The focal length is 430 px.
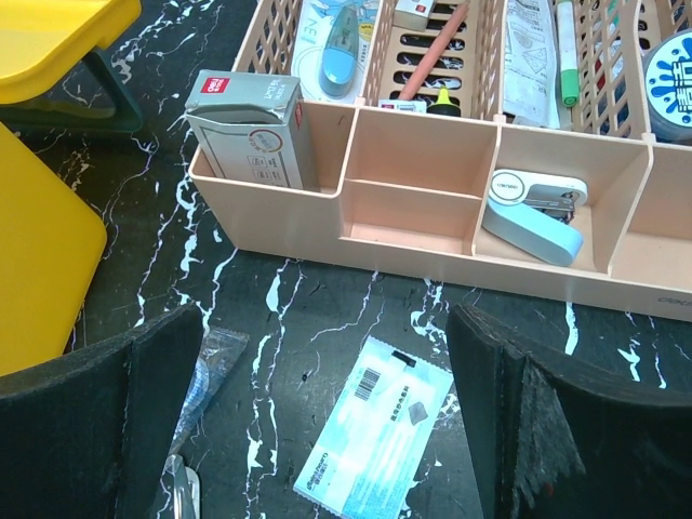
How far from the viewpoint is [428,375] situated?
265 millimetres

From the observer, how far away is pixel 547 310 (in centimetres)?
28.2

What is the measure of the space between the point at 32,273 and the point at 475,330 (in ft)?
0.821

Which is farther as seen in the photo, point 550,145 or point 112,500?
point 550,145

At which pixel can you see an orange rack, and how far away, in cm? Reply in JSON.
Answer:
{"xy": [433, 233], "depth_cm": 29.1}

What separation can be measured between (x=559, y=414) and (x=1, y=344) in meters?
0.269

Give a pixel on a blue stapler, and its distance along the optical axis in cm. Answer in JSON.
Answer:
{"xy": [533, 212], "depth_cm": 25.3}

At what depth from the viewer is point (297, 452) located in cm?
25.2

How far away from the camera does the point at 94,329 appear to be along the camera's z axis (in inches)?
11.27

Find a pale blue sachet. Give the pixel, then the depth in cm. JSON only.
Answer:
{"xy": [373, 438], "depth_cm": 25.0}

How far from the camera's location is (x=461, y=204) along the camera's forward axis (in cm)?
25.5

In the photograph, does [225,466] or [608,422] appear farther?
[225,466]

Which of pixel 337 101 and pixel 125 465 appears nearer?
pixel 125 465

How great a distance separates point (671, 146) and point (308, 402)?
9.87 inches

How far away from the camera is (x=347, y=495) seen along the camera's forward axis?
23.9cm

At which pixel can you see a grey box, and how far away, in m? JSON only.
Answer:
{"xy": [250, 124], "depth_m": 0.214}

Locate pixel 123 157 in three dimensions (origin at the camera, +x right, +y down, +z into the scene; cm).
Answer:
(-18.2, -8.7, 34.5)

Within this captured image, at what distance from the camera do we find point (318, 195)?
0.221m

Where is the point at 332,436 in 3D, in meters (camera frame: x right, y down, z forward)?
(-0.009, 0.103, 0.252)

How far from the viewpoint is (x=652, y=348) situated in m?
0.270

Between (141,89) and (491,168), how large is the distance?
315 millimetres
